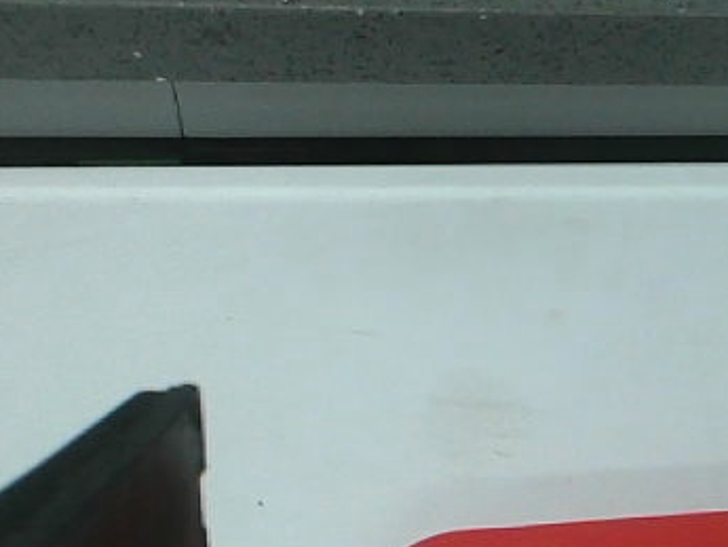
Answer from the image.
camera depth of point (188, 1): 0.40 m
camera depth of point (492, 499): 0.39 m
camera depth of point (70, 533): 0.09 m
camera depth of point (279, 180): 0.48 m
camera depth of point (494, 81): 0.43 m
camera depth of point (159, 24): 0.41 m
